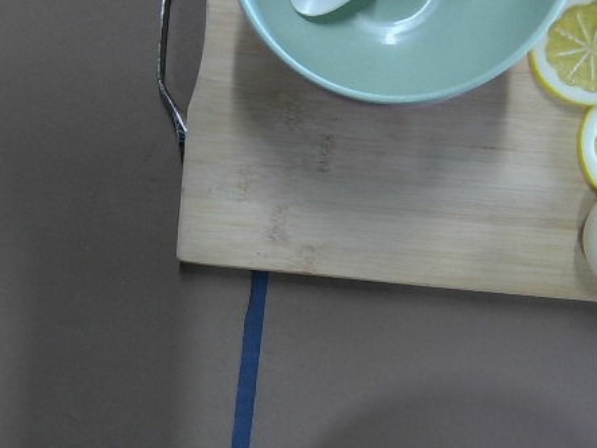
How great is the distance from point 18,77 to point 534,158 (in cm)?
27.1

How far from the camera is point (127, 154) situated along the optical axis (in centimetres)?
32.4

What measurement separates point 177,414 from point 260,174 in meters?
0.137

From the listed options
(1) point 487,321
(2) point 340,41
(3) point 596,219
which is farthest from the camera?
(1) point 487,321

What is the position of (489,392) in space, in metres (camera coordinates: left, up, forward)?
(-0.101, -0.089, 0.338)

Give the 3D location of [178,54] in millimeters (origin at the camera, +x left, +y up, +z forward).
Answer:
(63, 88, 321)

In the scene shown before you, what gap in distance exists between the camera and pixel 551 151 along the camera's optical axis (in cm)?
32.3

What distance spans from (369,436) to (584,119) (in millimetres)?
199

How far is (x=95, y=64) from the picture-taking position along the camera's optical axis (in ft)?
1.050

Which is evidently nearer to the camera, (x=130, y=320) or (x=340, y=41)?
(x=340, y=41)

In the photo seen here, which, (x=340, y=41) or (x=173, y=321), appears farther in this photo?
(x=173, y=321)

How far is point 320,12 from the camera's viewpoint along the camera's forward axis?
28.7cm

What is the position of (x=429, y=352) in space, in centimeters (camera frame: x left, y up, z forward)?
(-6.9, -6.8, 33.5)

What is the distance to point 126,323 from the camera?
0.331 metres

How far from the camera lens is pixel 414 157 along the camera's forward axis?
1.053 ft

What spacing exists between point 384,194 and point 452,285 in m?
0.059

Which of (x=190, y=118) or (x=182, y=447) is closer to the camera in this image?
(x=190, y=118)

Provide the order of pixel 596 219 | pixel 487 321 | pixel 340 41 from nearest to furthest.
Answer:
pixel 340 41, pixel 596 219, pixel 487 321

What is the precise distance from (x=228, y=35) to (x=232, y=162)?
0.210 ft

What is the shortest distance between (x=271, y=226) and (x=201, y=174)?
0.146ft

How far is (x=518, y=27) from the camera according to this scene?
25.4 centimetres

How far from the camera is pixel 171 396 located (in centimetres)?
33.5

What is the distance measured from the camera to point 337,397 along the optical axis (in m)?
0.337
